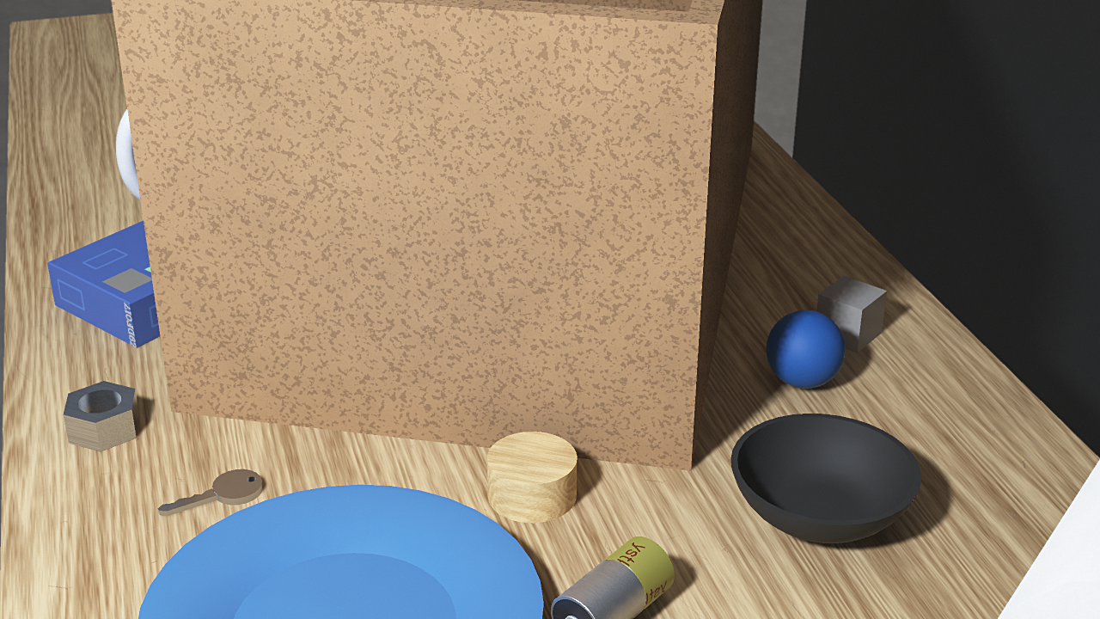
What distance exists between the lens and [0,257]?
2.33 m

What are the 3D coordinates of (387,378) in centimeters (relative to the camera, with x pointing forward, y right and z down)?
(73.6, -7.8, 3.3)

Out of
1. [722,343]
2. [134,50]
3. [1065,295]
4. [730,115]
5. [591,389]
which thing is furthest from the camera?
[1065,295]

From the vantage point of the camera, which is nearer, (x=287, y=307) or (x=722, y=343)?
(x=287, y=307)

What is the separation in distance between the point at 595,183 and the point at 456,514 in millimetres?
157

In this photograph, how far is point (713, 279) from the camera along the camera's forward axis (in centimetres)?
76.2

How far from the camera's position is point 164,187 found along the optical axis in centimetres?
70.6

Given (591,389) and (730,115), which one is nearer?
(591,389)

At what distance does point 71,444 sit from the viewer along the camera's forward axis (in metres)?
0.75

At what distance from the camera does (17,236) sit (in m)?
0.93

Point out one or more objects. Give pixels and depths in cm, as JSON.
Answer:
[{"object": "cube", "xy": [854, 310], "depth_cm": 81.1}, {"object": "ball", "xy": [805, 349], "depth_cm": 76.6}]

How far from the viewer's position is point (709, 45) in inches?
24.55

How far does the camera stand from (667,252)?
2.212ft

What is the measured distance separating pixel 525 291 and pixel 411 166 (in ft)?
0.25

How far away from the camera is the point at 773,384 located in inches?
31.27

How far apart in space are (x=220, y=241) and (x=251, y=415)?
0.10 meters

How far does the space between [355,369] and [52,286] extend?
22.0cm

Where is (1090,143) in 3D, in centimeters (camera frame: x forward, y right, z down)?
(106.7, 37.3, -11.5)
